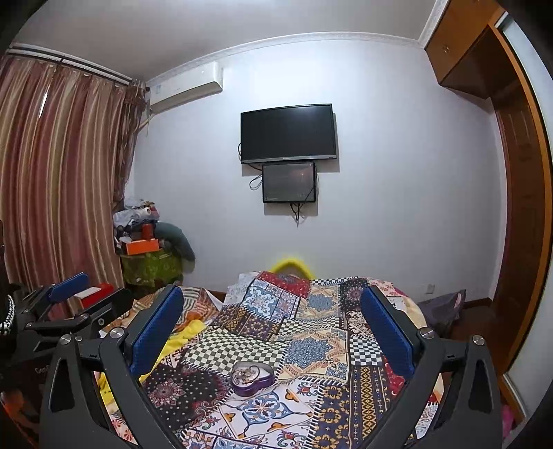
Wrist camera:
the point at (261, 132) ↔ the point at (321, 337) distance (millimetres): 1451
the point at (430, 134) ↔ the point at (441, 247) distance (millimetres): 922
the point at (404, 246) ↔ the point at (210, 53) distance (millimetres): 2503
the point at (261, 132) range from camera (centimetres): 153.0
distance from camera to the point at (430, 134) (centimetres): 122.5
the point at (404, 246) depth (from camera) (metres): 1.411
